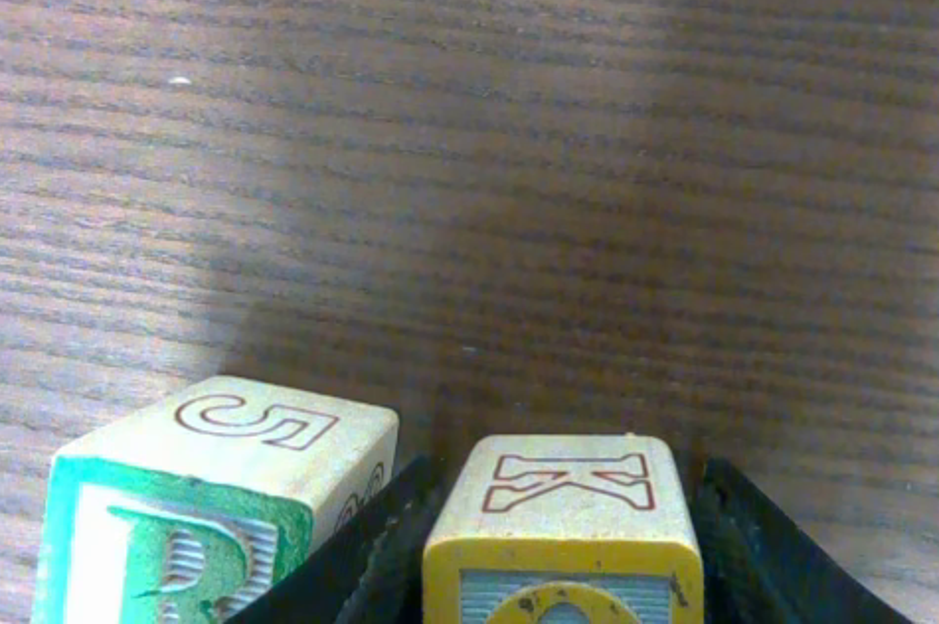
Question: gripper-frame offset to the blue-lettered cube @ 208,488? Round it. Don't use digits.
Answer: Four centimetres left, two centimetres up, two centimetres back.

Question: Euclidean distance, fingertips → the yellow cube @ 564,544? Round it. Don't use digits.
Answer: Three centimetres.

